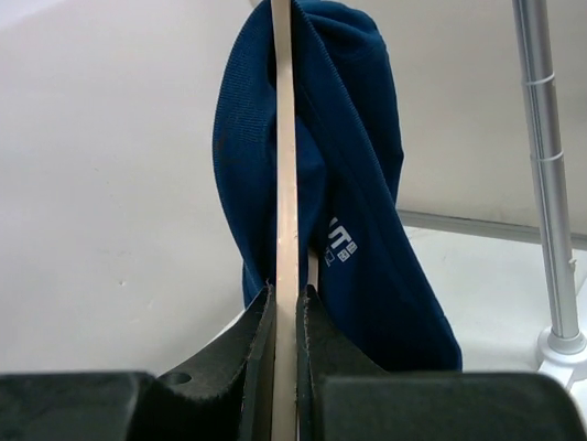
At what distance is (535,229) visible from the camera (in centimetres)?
65.3

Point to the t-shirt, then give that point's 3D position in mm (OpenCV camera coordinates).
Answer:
(358, 194), at (28, -11, 187)

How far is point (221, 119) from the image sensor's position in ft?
0.572

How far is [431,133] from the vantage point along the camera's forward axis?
707mm

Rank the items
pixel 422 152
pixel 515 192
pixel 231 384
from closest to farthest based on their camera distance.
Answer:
1. pixel 231 384
2. pixel 515 192
3. pixel 422 152

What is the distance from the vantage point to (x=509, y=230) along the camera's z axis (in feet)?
2.218

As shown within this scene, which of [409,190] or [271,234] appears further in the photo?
[409,190]

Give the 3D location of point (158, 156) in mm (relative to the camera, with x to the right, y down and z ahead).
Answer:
(-224, -106, 731)

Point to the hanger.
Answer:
[282, 140]

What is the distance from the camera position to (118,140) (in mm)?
693

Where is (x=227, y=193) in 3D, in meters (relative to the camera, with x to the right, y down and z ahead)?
(-0.027, -0.011, 0.179)

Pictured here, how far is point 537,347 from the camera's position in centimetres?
46.3

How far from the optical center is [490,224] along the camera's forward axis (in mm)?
710

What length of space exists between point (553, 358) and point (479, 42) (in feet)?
1.312

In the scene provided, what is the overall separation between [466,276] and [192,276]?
0.469 meters

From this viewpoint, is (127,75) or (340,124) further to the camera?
(127,75)

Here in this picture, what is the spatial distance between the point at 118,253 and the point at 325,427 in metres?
0.743

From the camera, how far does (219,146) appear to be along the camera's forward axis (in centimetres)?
17.6

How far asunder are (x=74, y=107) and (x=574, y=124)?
27.07 inches
